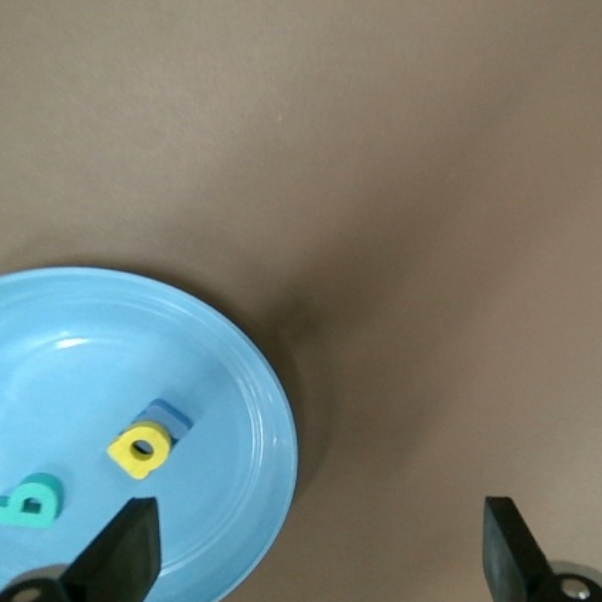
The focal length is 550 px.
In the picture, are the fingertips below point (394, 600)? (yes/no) No
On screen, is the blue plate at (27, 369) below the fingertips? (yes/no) No
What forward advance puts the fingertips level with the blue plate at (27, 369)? 0.100 m
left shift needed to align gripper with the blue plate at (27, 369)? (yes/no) Yes
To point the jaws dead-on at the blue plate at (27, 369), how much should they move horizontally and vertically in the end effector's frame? Left: 0.149 m, up: 0.021 m
